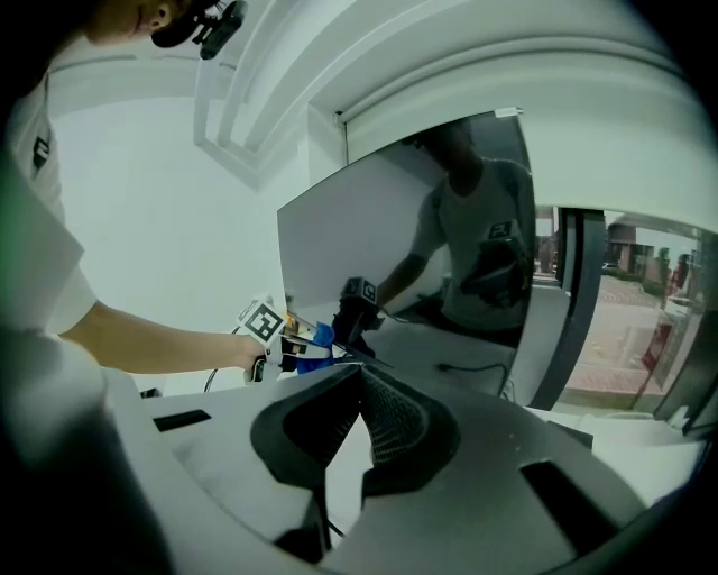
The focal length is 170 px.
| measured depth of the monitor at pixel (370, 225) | 25 cm |
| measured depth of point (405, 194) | 20 cm |
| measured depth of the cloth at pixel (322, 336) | 36 cm |
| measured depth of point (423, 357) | 23 cm |
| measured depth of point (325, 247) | 35 cm |
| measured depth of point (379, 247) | 25 cm |
